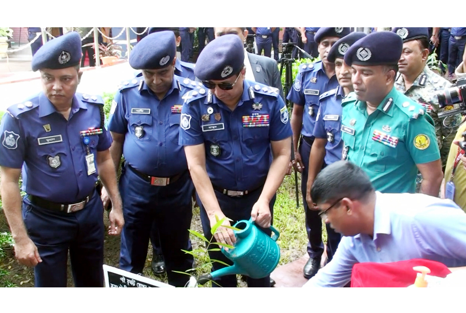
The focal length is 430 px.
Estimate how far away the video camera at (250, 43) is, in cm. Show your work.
Endpoints: (251, 33), (251, 53)
Actual size: about 23.0 cm
Apparent size = 53 - 33 = 20 px
Distance = focal length * actual size / apparent size = 430 * 23.0 / 20 = 494.5 cm
